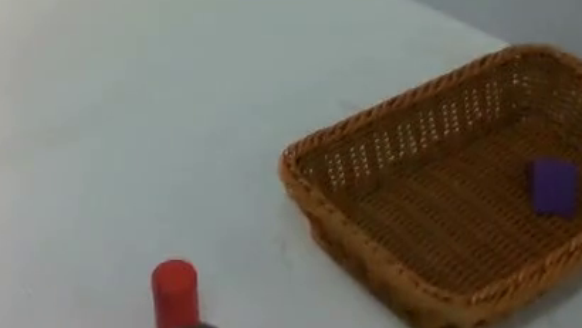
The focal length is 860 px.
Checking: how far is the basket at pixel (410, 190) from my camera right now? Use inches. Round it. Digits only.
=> 27
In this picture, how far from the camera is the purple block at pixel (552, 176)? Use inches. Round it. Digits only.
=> 26
